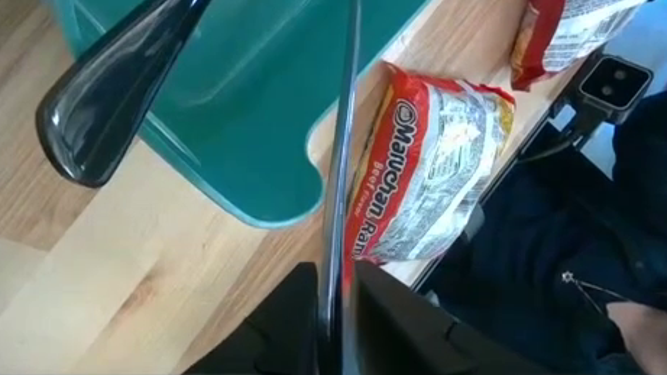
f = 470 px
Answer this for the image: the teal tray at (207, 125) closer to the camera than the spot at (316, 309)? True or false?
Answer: False
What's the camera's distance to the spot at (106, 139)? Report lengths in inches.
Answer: 3
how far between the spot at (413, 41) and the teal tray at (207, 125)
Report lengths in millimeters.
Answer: 126
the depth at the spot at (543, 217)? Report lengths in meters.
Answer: 0.87
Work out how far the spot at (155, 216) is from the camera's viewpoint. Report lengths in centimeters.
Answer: 18
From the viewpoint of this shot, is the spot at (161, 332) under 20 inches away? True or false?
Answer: True
